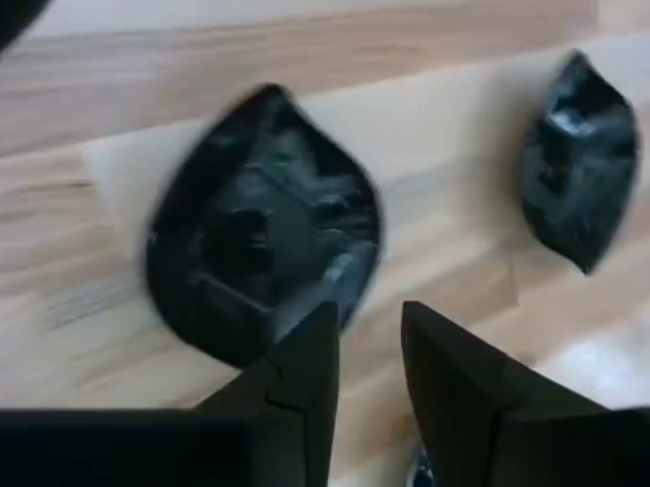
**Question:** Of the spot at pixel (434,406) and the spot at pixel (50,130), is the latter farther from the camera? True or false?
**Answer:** true

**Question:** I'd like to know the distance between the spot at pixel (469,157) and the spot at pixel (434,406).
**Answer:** 6.6 in

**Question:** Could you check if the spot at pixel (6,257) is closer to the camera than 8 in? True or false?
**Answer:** true

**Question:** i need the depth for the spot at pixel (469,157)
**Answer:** 8.7 in

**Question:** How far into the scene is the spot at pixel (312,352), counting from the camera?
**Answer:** 3.0 in

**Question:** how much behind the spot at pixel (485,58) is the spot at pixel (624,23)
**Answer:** 1.4 in

